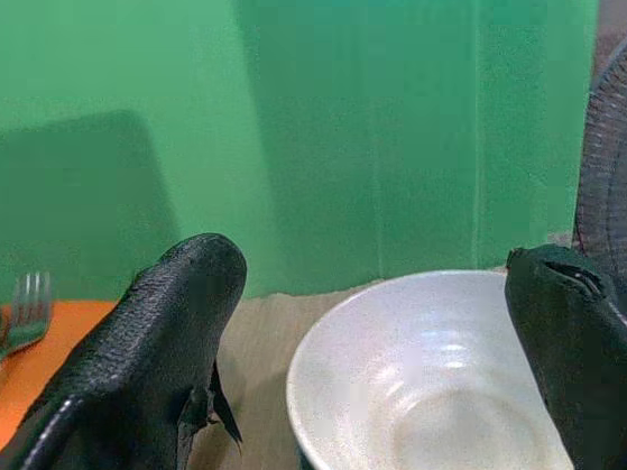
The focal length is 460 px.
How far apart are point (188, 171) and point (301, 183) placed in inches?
3.14

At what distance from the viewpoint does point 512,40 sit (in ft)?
0.990

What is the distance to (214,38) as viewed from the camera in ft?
0.961

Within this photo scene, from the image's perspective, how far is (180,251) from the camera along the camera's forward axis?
88 mm

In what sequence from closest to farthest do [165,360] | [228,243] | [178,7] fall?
[165,360] → [228,243] → [178,7]

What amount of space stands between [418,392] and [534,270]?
0.562ft

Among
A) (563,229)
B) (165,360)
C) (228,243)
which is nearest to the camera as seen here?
(165,360)

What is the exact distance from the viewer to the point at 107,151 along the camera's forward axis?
322mm

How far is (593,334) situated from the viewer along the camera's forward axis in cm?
6.9

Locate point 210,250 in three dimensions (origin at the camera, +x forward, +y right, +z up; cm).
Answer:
(9.0, -2.0, -0.3)

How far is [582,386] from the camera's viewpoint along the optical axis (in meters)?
0.072

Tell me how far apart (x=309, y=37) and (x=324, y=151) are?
77 millimetres

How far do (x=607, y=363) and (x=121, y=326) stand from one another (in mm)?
71

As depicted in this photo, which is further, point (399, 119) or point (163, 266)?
point (399, 119)

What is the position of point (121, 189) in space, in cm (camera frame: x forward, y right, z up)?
(33.3, -13.6, 3.3)

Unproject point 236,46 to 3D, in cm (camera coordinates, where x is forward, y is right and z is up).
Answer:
(29.5, -5.0, 12.1)

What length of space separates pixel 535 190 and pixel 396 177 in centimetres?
11.2

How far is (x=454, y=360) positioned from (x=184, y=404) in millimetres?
200

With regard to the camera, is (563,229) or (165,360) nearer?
(165,360)

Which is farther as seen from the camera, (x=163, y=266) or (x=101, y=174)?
(x=101, y=174)

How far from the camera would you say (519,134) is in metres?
0.330

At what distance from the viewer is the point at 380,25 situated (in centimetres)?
29.3

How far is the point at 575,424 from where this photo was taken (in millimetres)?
74
